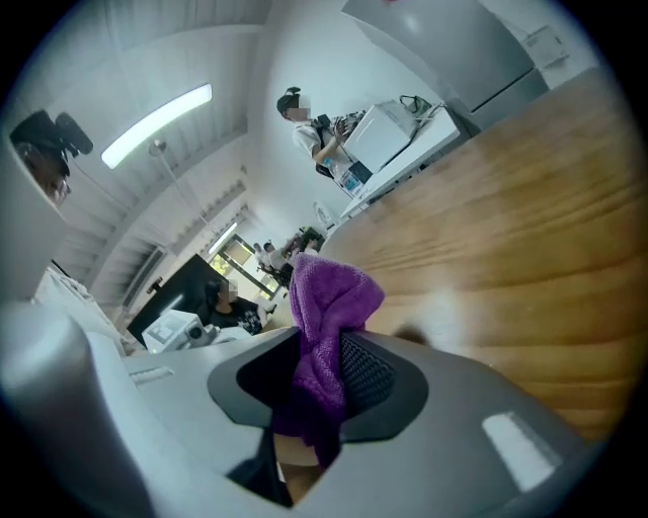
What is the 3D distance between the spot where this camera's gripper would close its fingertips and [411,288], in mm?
118

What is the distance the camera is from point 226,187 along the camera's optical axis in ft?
10.904

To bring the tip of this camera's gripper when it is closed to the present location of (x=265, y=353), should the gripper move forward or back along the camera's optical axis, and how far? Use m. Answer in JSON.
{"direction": "back", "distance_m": 0.041}

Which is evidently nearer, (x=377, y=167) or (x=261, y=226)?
(x=377, y=167)

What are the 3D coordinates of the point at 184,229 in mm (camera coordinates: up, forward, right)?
(660, 2923, -3346)

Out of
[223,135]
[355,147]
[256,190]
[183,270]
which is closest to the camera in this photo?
[355,147]

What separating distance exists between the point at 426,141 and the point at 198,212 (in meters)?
4.360

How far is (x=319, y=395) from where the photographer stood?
74 millimetres

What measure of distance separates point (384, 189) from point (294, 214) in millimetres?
3222

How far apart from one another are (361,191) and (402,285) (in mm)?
588

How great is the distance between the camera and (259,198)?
391.2 cm

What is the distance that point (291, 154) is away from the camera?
7.247 feet

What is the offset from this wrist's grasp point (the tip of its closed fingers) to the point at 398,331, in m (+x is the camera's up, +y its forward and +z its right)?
(-0.020, 0.025, 0.081)

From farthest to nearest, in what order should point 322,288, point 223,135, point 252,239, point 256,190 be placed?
1. point 252,239
2. point 256,190
3. point 223,135
4. point 322,288

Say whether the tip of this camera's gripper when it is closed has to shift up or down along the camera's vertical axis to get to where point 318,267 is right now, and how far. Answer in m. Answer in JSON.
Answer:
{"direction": "up", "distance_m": 0.045}

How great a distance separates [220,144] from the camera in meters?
1.981

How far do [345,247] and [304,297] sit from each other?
1.251ft

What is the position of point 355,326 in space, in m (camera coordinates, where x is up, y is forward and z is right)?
(-0.048, 0.098, 0.023)

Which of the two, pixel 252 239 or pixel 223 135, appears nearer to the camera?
pixel 223 135

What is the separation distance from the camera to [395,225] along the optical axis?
0.291 meters

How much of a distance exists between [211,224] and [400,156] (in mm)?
4516

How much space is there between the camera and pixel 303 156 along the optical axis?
2.134 m

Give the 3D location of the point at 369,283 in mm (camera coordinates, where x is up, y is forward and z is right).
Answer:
(-20, 108, 34)

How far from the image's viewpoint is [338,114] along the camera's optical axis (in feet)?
4.590

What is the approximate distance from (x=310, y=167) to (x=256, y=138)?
124.4 centimetres

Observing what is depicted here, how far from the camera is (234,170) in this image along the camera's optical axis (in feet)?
10.092

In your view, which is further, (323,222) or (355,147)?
(323,222)
